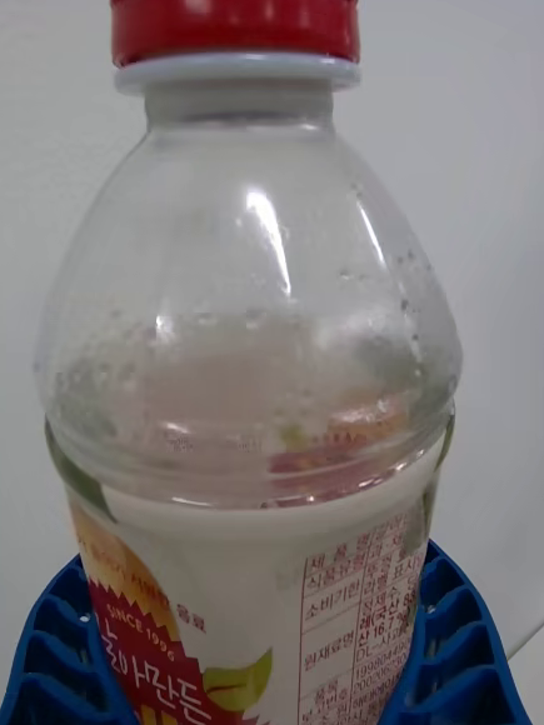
Query: Taking the spot at column 465, row 304 as the reference, how far behind it is the spot at column 502, row 591 in depth?
Result: 125 mm.
Query: Along the viewing direction, how far away is the spot at column 538, row 36?
Result: 349 mm.
Query: Tell me if the spot at column 448, row 496 is farther away than the spot at column 449, row 14. Answer yes or no.
Result: Yes.
Query: I want to know how far the spot at column 428, row 155 is from the camera.
Result: 316 mm.
Query: Quick one: depth of the spot at column 433, row 71?
Result: 303 mm.
